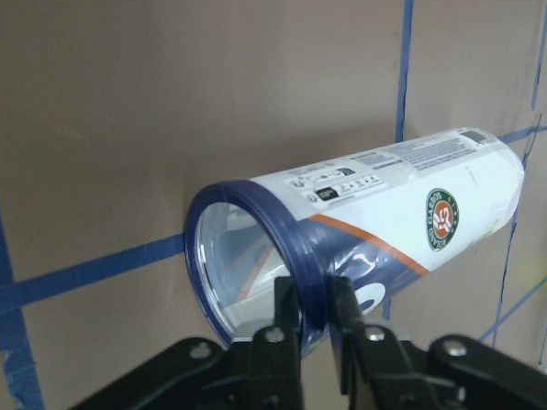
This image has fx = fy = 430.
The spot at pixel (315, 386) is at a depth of 11.8in.
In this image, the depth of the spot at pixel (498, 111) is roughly 15.3in.
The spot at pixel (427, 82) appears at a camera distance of 11.8in.
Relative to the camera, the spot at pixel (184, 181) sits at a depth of 7.6in.
